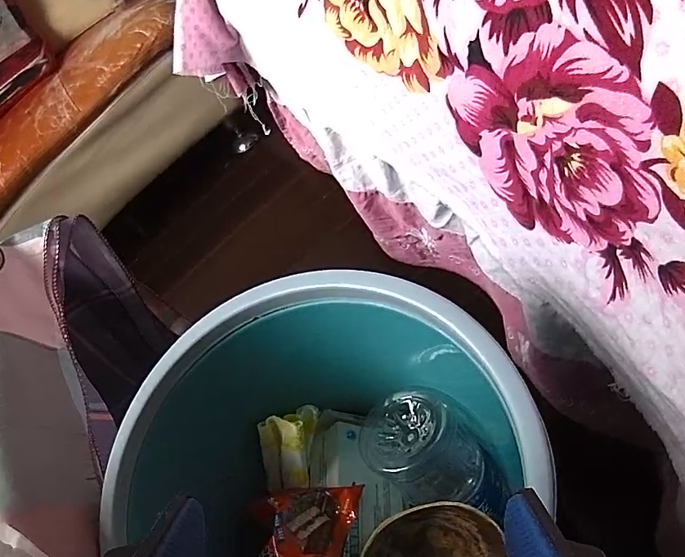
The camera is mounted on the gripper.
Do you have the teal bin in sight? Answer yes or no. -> Yes
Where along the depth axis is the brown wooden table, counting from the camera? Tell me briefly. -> I don't see a brown wooden table.
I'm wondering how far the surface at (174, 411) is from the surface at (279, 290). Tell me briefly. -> Somewhere around 97 millimeters.
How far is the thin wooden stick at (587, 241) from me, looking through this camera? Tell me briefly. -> I can't spot any thin wooden stick.
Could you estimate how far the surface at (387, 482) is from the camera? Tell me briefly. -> Roughly 304 millimeters.
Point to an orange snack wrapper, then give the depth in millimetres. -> (303, 552), 279 millimeters
